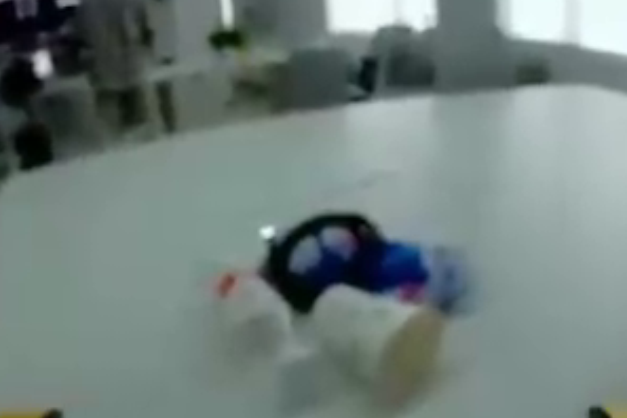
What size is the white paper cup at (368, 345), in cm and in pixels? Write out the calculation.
Actual size ≈ 9.5 cm
Opposite edges: (315, 332), (436, 362)
Size in pixels = sqrt((436 - 315)^2 + (362 - 332)^2) = 125 px
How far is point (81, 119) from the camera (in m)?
1.882
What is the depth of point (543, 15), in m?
2.437
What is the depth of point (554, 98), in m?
1.475
